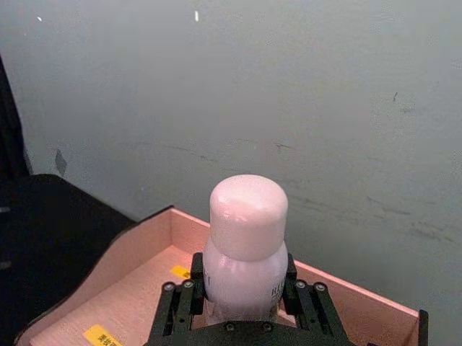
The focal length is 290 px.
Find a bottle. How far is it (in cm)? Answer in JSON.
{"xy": [244, 251], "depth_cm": 11.6}
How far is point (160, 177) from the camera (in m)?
0.494
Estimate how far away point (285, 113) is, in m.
0.318
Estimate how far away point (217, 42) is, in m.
0.342
